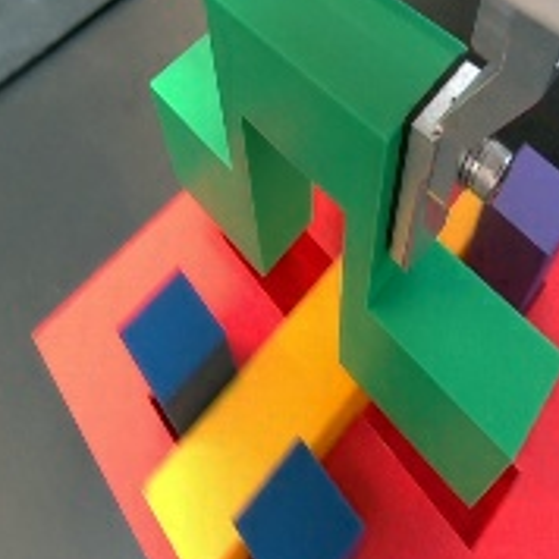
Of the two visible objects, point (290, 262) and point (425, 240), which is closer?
point (425, 240)

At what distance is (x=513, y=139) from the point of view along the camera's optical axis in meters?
0.329

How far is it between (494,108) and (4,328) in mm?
315

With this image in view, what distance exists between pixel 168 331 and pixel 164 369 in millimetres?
11

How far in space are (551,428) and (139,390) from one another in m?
0.187

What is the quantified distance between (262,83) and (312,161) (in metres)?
0.020

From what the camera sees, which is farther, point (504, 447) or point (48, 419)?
point (48, 419)

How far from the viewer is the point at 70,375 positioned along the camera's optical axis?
0.795 ft

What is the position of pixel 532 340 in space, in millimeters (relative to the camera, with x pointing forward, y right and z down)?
(140, 74, 13)

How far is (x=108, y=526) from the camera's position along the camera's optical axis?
0.267 m

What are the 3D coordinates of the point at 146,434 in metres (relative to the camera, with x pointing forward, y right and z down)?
(0.227, -0.061, 0.053)

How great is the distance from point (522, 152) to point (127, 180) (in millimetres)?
261

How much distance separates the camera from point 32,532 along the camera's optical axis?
26.9 centimetres

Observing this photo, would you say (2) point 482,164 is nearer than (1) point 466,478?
Yes

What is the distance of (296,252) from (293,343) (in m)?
0.091

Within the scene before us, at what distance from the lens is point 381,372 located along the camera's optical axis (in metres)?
0.163

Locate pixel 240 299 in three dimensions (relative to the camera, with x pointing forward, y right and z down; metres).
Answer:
(0.249, -0.019, 0.008)

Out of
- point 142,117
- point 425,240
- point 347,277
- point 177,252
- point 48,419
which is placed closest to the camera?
point 425,240

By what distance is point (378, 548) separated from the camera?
0.655ft

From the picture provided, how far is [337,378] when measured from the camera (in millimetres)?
198

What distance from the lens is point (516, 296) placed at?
0.680ft

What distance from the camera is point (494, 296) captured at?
14.7 cm

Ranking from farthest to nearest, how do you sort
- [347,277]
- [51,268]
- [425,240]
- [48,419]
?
[51,268] > [48,419] > [347,277] > [425,240]
